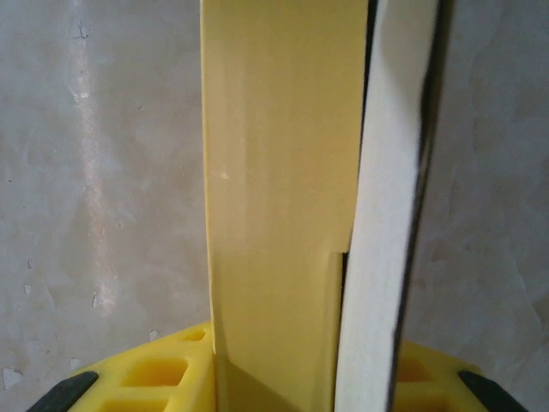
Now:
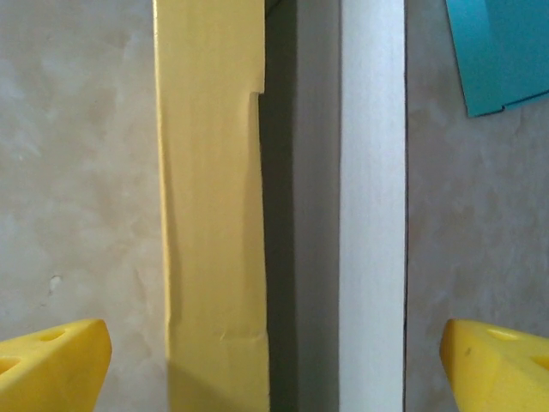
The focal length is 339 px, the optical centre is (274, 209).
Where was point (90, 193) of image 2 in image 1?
[180, 257]
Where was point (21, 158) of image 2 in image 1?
[122, 225]
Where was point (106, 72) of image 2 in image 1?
[192, 137]
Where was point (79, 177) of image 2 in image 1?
[170, 242]
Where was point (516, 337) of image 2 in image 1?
on the gripper
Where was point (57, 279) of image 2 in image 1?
[154, 331]
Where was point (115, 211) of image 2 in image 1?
[202, 274]
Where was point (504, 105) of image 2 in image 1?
out of view
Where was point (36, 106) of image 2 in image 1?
[132, 177]
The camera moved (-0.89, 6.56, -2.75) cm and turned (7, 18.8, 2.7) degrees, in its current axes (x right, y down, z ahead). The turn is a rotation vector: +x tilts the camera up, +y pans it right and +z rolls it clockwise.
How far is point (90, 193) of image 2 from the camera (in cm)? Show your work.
Same point in image 1: (180, 257)
Lens distortion: small
With the camera's turn undone = (180, 257) rotated by (-7, -18.8, -2.7) degrees = (42, 321)
Shift in y = 321 − 193 = 128 px
Pixels from centre = 321 − 209 = 112 px
Depth = (focal length × move down − pixels from centre × move ahead) ÷ shift = (339 × 6.56 − 112 × (-2.75)) ÷ 128 = (2223.84 − (-308)) ÷ 128 = 2531.84 ÷ 128 = 19.8 cm
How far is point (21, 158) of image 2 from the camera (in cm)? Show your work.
Same point in image 1: (122, 225)
Lens distortion: small
With the camera's turn undone = (122, 225) rotated by (-7, -18.8, -2.7) degrees = (-44, 289)
Shift in y = 289 − 158 = 131 px
Pixels from centre = 289 − 209 = 80 px
Depth = (focal length × move down − pixels from centre × move ahead) ÷ shift = (339 × 6.56 − 80 × (-2.75)) ÷ 131 = (2223.84 − (-220)) ÷ 131 = 2443.84 ÷ 131 = 18.7 cm
